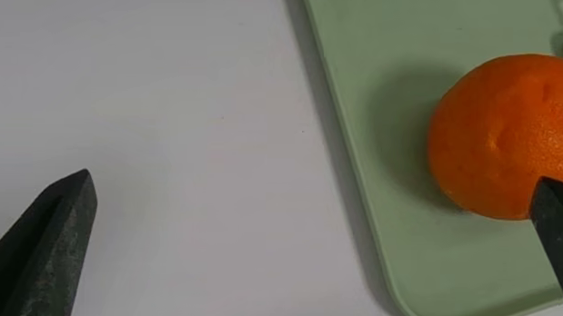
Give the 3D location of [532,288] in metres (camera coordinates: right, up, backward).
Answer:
(0.129, -0.067, -0.298)

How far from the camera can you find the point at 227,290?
0.274 metres

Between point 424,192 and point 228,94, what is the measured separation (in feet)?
0.360

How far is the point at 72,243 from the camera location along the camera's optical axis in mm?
107

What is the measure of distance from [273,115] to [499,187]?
112mm

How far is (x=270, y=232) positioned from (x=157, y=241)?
54mm

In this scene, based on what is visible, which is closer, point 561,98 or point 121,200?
point 561,98

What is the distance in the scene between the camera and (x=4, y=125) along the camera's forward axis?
10.68 inches

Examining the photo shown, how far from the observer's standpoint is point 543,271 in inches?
11.84

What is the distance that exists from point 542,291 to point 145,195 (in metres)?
0.206

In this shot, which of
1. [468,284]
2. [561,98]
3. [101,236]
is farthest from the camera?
[468,284]

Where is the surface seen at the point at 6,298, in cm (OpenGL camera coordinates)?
(-4.1, -2.1, -8.5)

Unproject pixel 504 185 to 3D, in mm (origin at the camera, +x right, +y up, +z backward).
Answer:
(92, -12, -245)

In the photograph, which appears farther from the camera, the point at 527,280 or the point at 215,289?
the point at 527,280

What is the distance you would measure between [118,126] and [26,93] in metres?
0.045

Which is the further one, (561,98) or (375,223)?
(375,223)

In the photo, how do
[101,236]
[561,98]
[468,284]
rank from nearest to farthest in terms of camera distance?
[561,98] < [101,236] < [468,284]

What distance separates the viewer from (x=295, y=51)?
303mm

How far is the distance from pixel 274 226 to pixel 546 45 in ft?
0.586

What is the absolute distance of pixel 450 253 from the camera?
29.4 cm

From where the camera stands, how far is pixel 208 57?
0.295 meters

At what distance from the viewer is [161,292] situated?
0.881ft

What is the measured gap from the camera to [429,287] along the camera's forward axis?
289mm
